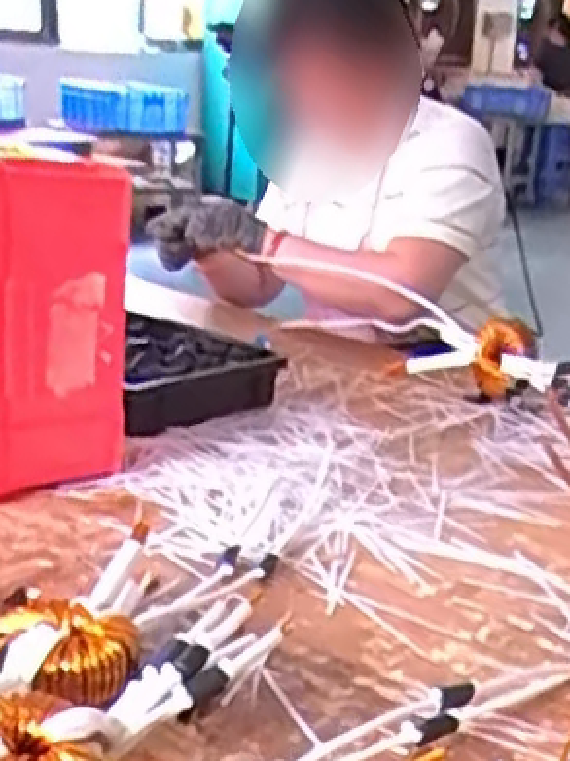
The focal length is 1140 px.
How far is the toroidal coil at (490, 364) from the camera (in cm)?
141.9
